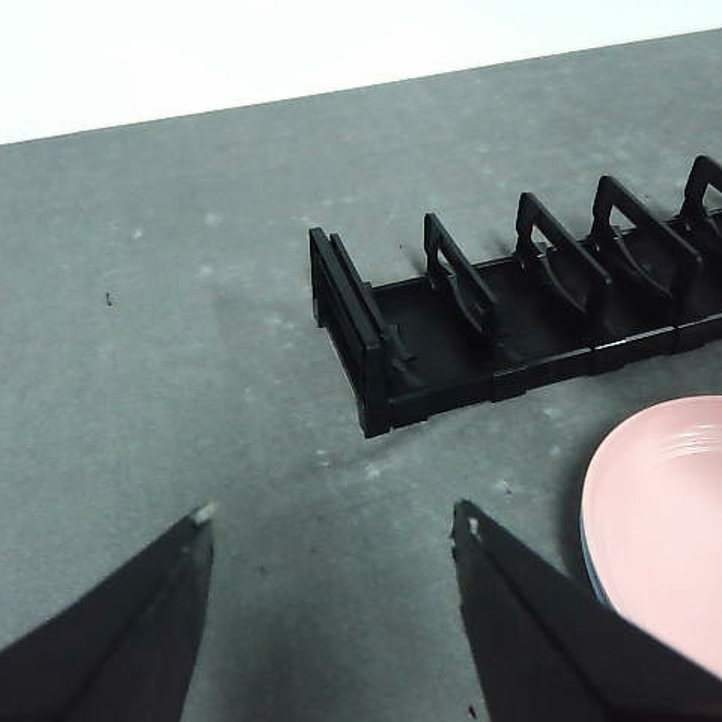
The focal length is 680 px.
The gripper tips — how far from the pink plate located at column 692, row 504?
[a] 60.0 cm
[b] 31.9 cm
[c] 17.0 cm
Answer:
b
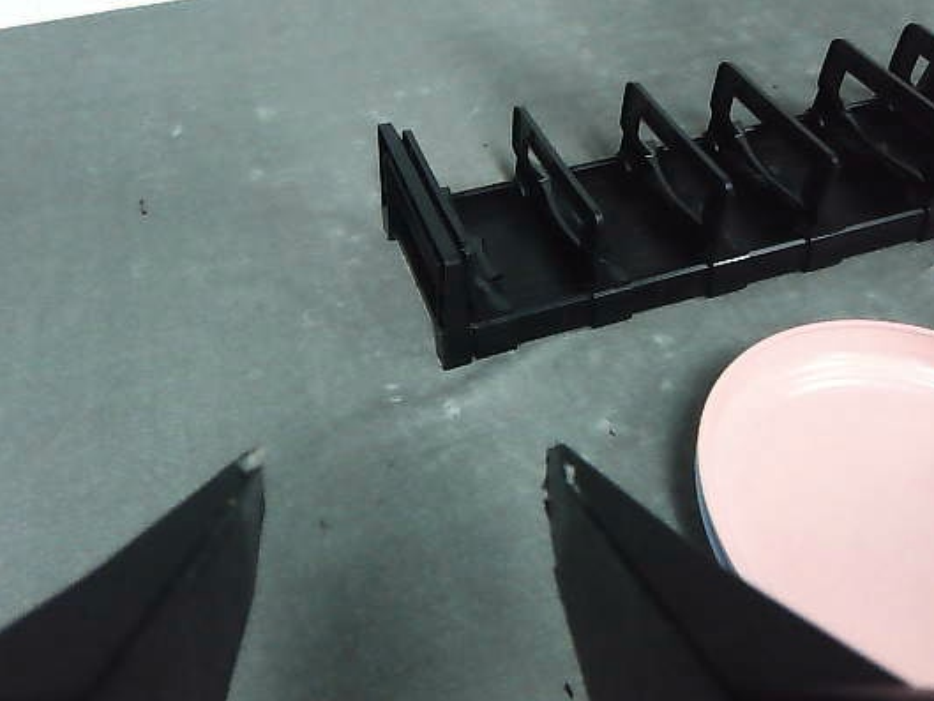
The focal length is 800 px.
The gripper tips — how far from the pink plate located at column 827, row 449?
[a] 31.9 cm
[b] 49.4 cm
Answer:
a
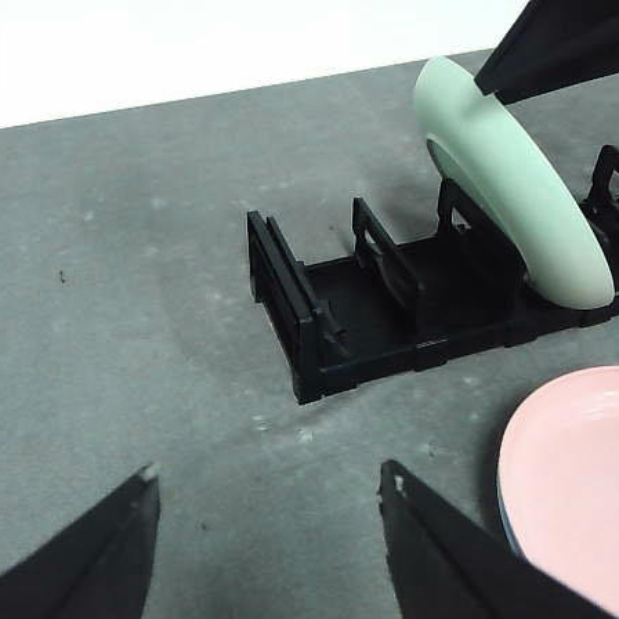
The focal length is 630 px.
The gripper tips — how far from the pink plate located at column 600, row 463?
[a] 82.1 cm
[b] 32.0 cm
[c] 51.3 cm
Answer:
b
